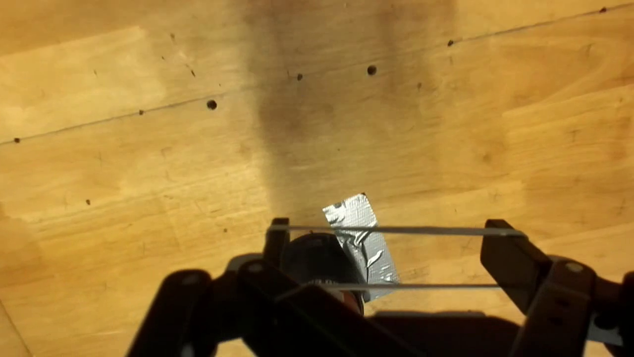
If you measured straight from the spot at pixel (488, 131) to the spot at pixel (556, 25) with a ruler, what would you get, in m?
Somewhere around 0.11 metres.
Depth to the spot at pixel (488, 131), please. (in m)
Maybe 0.37 metres.
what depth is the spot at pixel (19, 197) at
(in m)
Approximately 0.37 metres.
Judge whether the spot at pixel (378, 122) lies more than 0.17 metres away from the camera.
yep
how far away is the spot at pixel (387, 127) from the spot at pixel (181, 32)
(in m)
~0.21 metres
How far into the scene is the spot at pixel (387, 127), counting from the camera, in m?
I'd say 0.36 metres.
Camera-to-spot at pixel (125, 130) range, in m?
The camera is 0.36 metres from the spot at pixel (125, 130).
